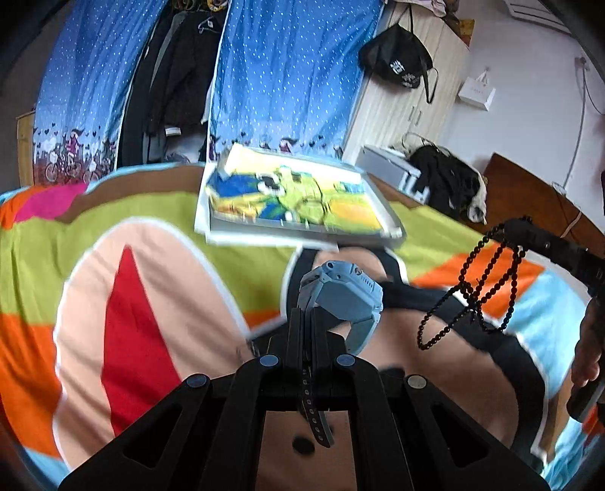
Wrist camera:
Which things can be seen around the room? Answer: Bed cover, watch, black beads, cartoon-printed tray, blue curtains, hanging clothes, black bag, cabinet
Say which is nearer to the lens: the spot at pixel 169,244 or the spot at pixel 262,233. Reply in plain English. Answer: Of the spot at pixel 262,233 and the spot at pixel 169,244, the one nearer the lens is the spot at pixel 169,244.
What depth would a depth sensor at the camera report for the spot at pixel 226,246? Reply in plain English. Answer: In this image, the depth of the spot at pixel 226,246 is roughly 31.0cm.
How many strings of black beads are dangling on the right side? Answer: One
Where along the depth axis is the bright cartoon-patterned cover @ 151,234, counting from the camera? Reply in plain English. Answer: The distance between the camera and the bright cartoon-patterned cover @ 151,234 comes out to 27.1cm.
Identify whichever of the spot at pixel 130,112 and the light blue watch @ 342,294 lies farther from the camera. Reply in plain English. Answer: Measured from the camera, the farther of the spot at pixel 130,112 and the light blue watch @ 342,294 is the spot at pixel 130,112.
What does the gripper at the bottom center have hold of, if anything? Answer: A light blue watch
